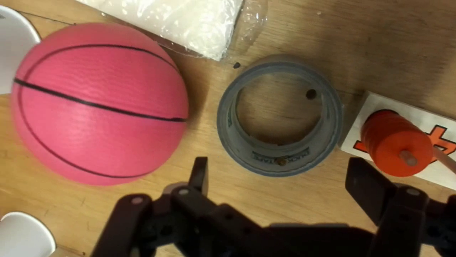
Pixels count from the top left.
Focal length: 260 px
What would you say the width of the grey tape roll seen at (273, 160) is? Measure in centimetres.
About 8.9 cm.
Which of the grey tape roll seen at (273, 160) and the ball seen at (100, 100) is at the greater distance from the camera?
The grey tape roll.
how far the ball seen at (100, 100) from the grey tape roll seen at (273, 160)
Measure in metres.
About 0.138 m.
